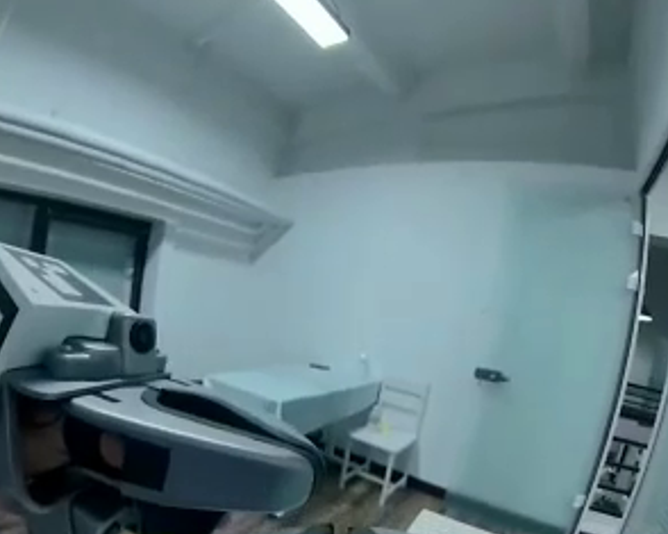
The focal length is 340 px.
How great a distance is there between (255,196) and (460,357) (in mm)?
2233

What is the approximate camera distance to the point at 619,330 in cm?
160.5

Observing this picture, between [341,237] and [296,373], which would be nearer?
[296,373]

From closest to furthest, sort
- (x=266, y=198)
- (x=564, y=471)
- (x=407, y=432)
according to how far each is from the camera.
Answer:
(x=564, y=471) < (x=407, y=432) < (x=266, y=198)

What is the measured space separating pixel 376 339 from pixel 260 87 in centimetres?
243.8

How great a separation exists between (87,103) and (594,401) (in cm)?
362.7

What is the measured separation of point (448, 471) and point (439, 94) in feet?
9.164

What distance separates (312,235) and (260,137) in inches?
41.25

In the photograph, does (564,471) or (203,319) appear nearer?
(564,471)

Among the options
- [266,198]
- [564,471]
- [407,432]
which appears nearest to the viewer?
[564,471]

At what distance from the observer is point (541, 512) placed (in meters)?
1.544

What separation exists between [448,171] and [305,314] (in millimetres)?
1551

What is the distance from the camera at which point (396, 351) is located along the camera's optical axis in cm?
233.6

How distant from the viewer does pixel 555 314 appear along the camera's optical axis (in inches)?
72.23

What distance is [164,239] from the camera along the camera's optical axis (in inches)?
100.11

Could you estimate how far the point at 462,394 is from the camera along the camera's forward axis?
6.648 feet

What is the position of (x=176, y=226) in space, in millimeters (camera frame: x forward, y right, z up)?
(2675, -1251, 363)

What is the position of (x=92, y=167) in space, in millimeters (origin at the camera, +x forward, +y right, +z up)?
(2036, -1558, 725)

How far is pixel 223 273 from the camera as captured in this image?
3.063 m

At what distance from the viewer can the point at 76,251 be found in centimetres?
225.2

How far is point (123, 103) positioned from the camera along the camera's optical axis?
2180 millimetres

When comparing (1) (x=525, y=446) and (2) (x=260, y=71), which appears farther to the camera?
(2) (x=260, y=71)

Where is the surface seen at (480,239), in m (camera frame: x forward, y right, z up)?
(2.199, 0.956, 0.206)
